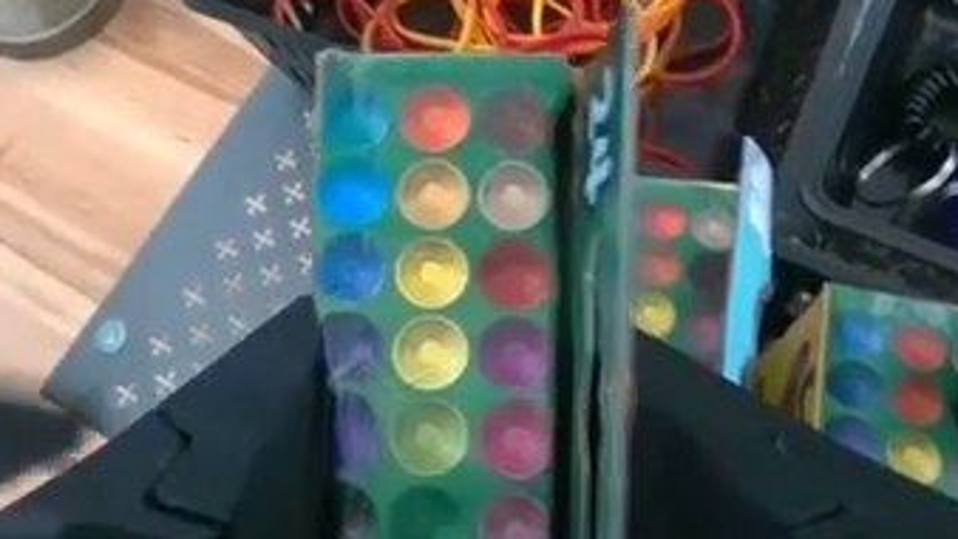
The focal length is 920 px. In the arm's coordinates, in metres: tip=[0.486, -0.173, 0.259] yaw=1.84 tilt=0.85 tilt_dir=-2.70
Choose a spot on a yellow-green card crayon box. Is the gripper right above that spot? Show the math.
Yellow-green card crayon box: pixel (868, 367)
Going straight down, the gripper lands at: (460, 332)
Error right in the image ≈ 0.052 m
Error up in the image ≈ 0.000 m
Image right, in the arm's axes = (cos(yaw), sin(yaw)) = (cos(1.84), sin(1.84)) = (-0.266, 0.964)
Image up, in the arm's axes = (-sin(yaw), cos(yaw)) = (-0.964, -0.266)
Move = error right · image right + error up · image up = 0.052 · (-0.266, 0.964) + 0.000 · (-0.964, -0.266) = (-0.014, 0.050) m
Target = tip + move = (0.486, -0.173) + (-0.014, 0.050) = (0.472, -0.123) m
Length of the move = √((-0.014)² + 0.050²) = 0.052 m
Lined up (within 0.02 m)? 0.052 ≥ 0.02, so no
